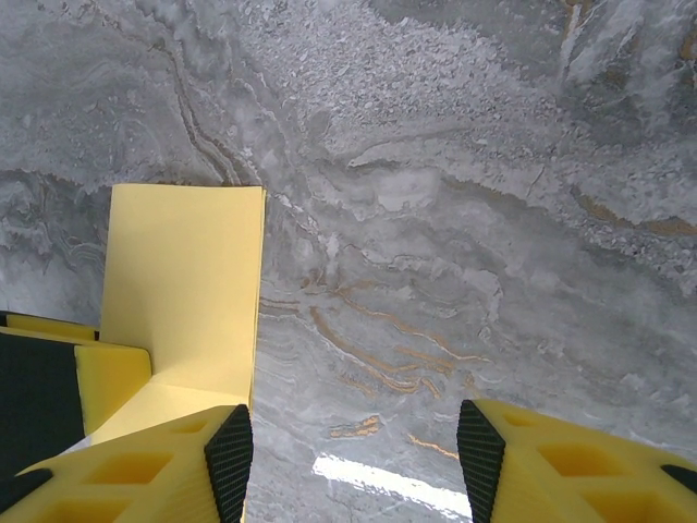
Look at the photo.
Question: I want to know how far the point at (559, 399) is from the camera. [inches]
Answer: 5.1 in

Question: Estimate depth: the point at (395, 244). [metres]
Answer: 0.158 m

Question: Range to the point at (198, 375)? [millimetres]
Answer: 198 mm

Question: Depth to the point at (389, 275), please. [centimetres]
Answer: 15.9 cm

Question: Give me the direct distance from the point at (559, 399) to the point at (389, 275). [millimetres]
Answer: 69 mm

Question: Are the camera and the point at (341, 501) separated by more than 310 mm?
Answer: No

